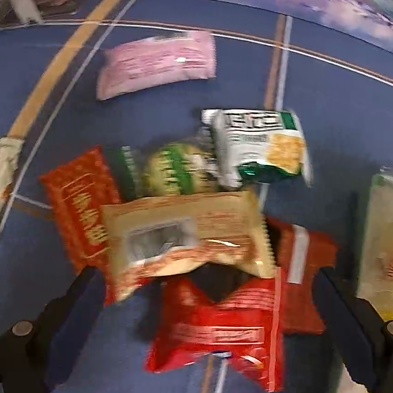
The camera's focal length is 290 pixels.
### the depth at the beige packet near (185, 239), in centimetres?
From where the picture was taken, the beige packet near (185, 239) is about 14.8 cm away.

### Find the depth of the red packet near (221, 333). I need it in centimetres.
The z-distance from the camera to the red packet near (221, 333) is 13.6 cm.

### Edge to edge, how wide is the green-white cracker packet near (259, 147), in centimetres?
In reality, the green-white cracker packet near (259, 147) is 6.8 cm wide.

